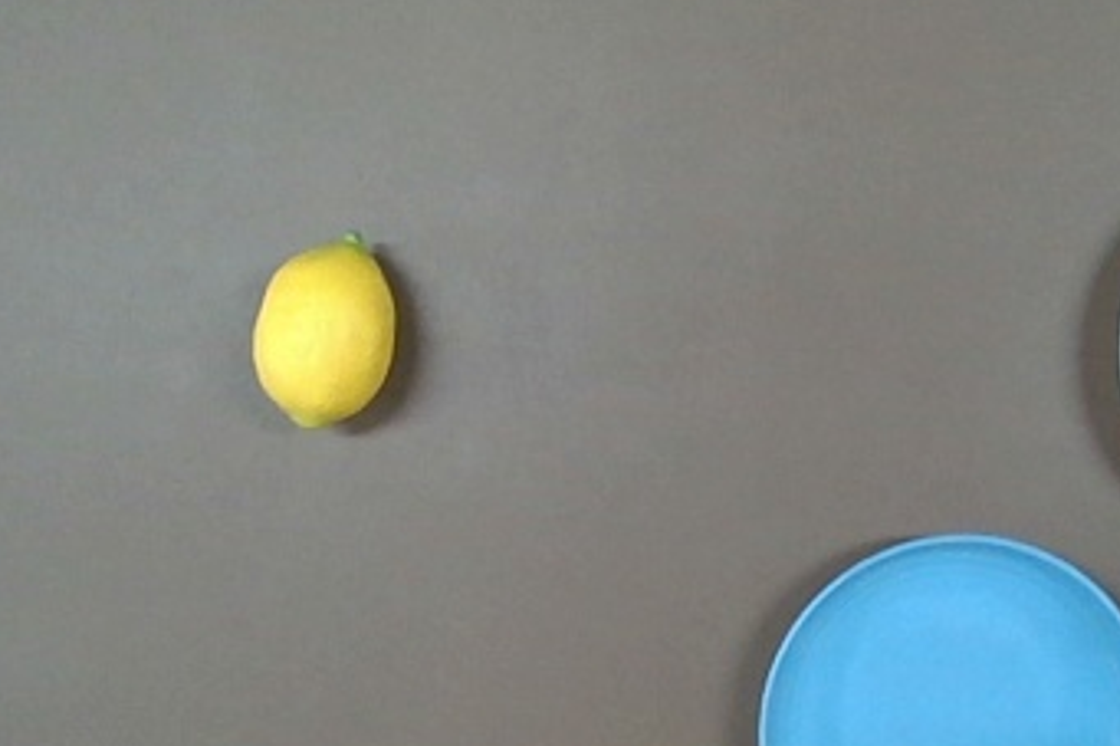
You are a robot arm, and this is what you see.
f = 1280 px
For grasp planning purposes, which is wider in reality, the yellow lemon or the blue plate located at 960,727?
The blue plate

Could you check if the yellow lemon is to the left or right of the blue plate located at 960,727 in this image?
Left

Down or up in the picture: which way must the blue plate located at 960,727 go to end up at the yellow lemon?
Up

